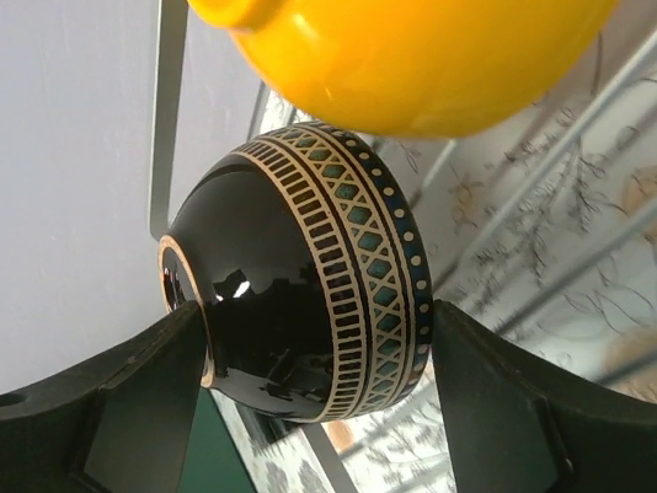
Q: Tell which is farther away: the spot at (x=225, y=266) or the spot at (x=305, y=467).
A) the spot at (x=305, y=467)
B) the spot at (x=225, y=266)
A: A) the spot at (x=305, y=467)
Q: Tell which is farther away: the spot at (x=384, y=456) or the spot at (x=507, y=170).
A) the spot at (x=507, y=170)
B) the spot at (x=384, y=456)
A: B) the spot at (x=384, y=456)
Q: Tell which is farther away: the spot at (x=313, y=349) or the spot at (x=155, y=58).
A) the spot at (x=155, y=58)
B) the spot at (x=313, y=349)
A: A) the spot at (x=155, y=58)
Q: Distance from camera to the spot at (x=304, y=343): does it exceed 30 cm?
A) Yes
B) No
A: B) No
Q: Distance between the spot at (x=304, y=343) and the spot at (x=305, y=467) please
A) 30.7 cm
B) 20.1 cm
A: A) 30.7 cm
